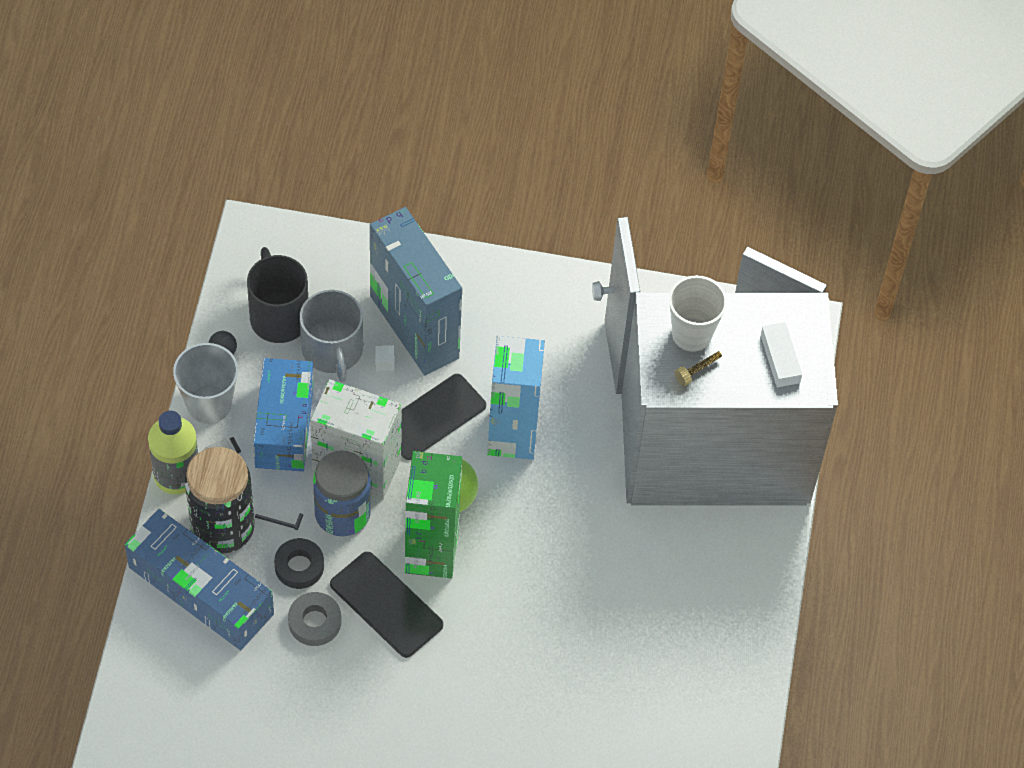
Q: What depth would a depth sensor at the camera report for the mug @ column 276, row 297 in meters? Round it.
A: 4.1 m
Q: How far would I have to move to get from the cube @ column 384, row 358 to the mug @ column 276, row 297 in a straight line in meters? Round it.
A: 0.2 m
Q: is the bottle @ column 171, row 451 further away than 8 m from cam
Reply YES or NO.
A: NO
